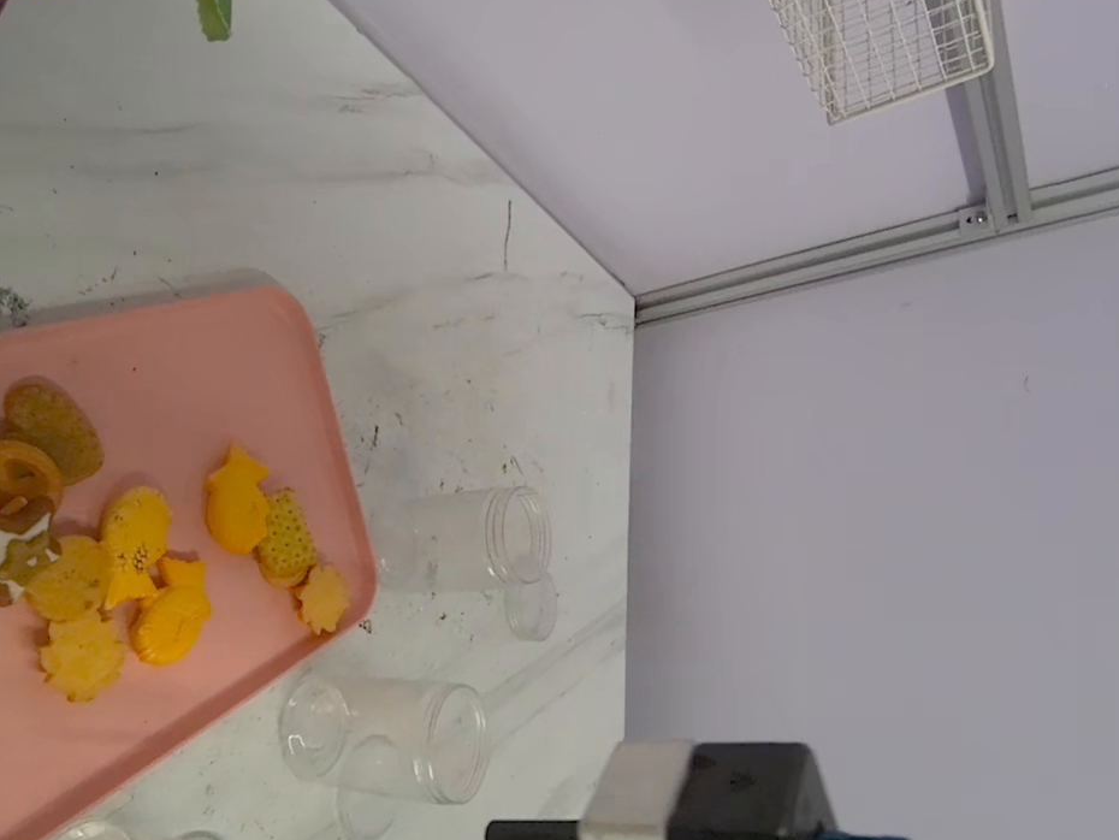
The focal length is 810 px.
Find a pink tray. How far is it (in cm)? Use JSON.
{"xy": [184, 378], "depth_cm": 48.2}
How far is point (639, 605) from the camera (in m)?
0.975
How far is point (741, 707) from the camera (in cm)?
88.7
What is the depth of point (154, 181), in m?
0.480
